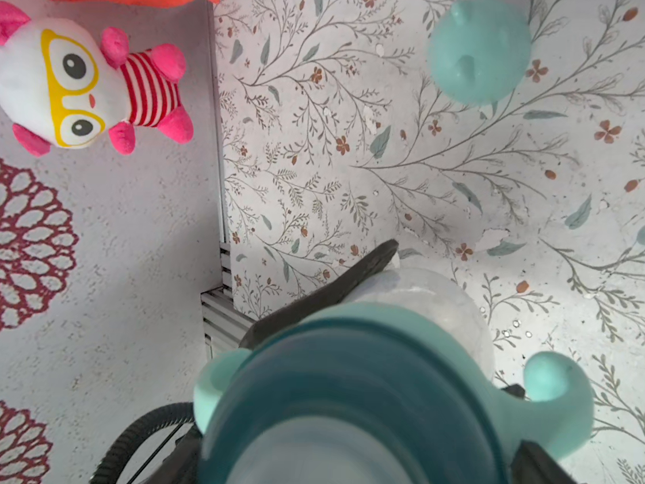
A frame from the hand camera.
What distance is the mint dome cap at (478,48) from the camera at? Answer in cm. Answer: 25
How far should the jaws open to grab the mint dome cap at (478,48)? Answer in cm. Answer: 7
